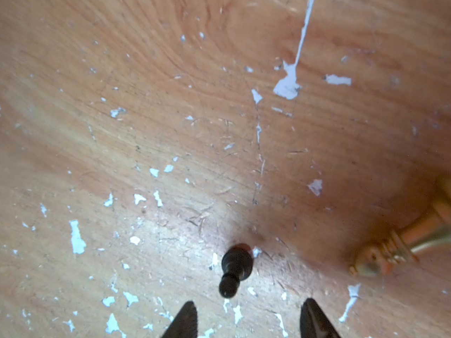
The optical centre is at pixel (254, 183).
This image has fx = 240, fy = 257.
Q1. xyz of the black pawn relative to the camera, in cm, axes x right, y down, z forward.
A1. (-0.6, 3.6, 11.5)

